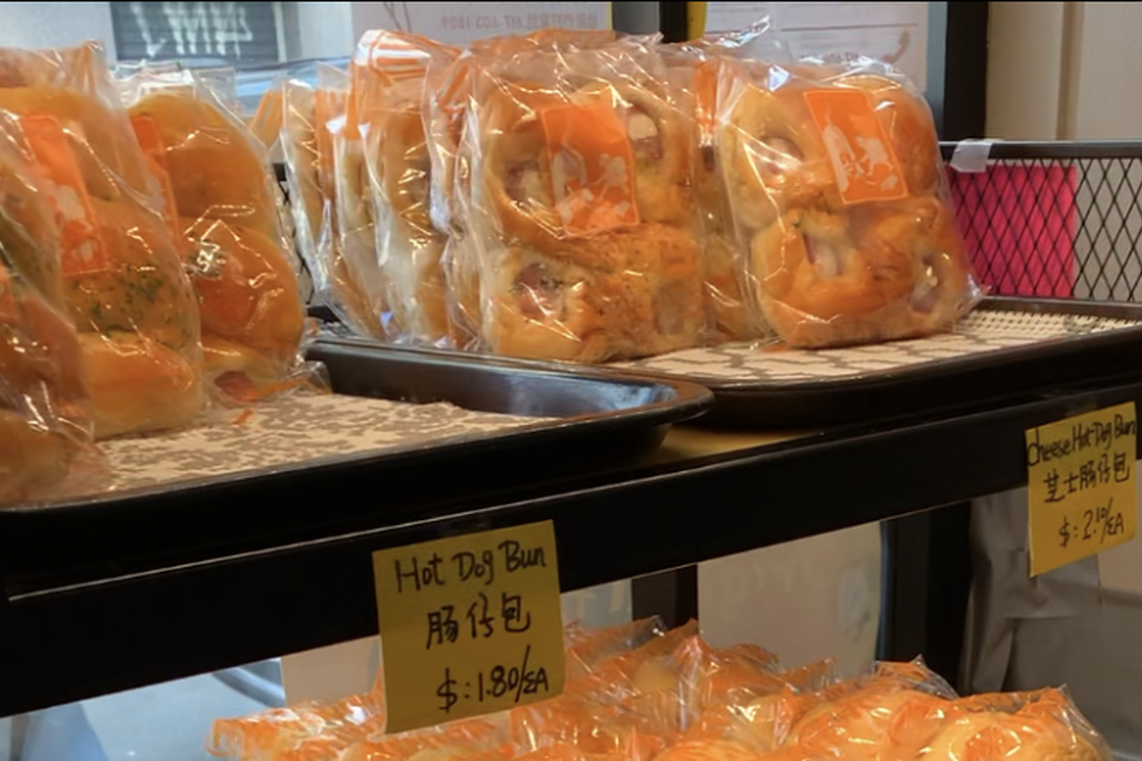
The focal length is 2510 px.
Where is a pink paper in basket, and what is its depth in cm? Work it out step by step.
Pixel: (1019, 228)
Edges: (991, 165), (1053, 297)
Apparent size = sqrt((1053 - 991)^2 + (297 - 165)^2) = 146 px
Physical size: about 11.3 cm
Depth = focal length * physical size / apparent size = 2510 * 11.3 / 146 = 194.3 cm
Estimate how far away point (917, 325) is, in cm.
152.4
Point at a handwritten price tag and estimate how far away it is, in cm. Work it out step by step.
Pixel: (468, 625)
Edges: (386, 725), (552, 524)
Apparent size = sqrt((552 - 386)^2 + (725 - 524)^2) = 261 px
Physical size: about 11.8 cm
Depth = focal length * physical size / apparent size = 2510 * 11.8 / 261 = 113.5 cm
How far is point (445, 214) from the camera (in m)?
1.500
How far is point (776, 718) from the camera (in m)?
1.592
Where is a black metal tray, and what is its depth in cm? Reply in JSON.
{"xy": [935, 363], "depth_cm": 133.6}
